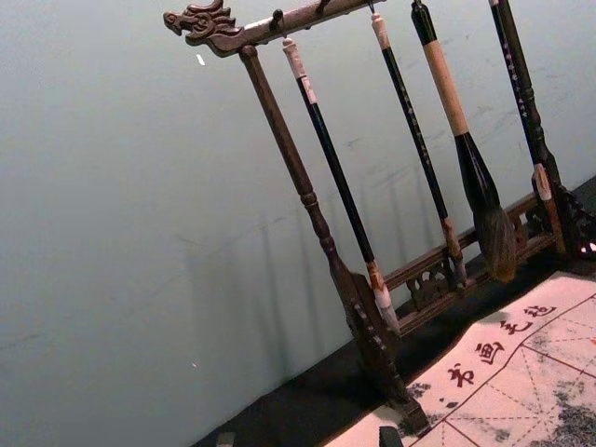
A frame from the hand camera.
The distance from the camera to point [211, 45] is 22 centimeters.
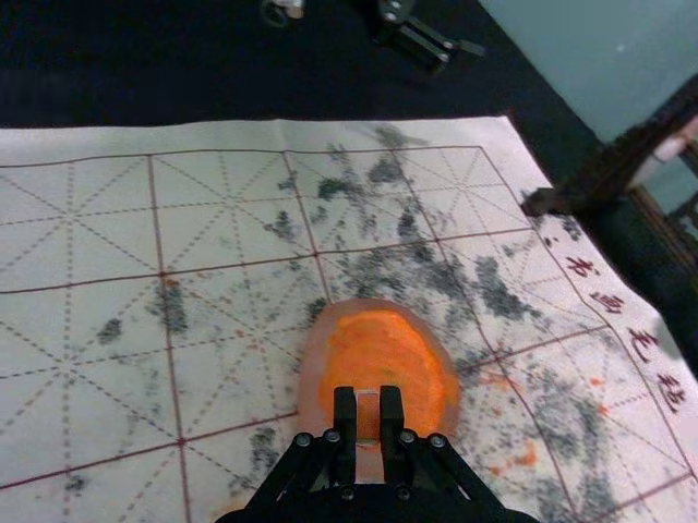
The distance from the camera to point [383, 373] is 24 centimeters.
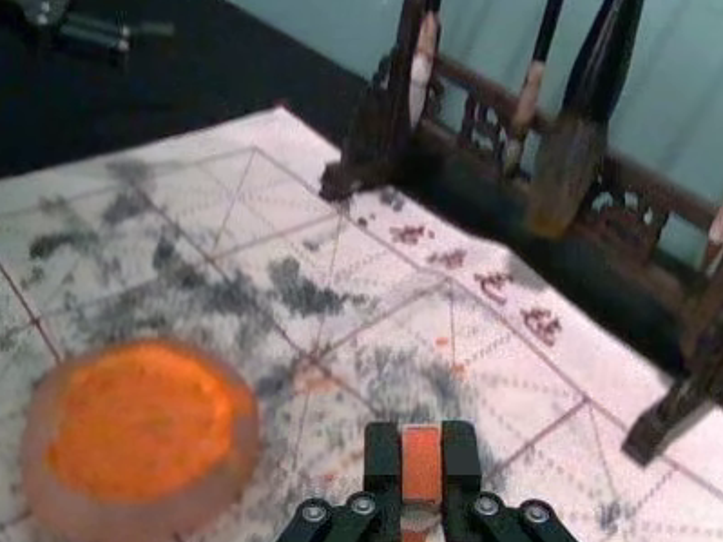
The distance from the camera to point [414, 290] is 40 centimeters.
